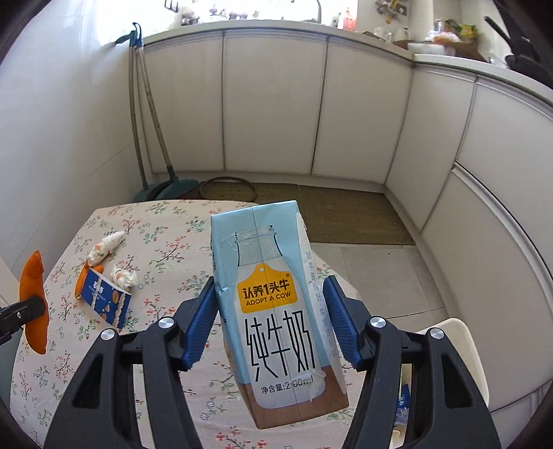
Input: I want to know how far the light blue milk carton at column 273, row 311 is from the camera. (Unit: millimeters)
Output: About 94 millimetres
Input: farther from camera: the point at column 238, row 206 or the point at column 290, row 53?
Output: The point at column 290, row 53
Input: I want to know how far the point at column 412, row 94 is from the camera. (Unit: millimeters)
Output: About 634 millimetres
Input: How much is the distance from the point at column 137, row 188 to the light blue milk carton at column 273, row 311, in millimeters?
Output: About 962 millimetres
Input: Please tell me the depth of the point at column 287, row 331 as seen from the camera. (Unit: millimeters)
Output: About 90 millimetres
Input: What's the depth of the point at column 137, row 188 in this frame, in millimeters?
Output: About 807 millimetres
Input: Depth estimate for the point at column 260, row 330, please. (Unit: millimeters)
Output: About 90 millimetres
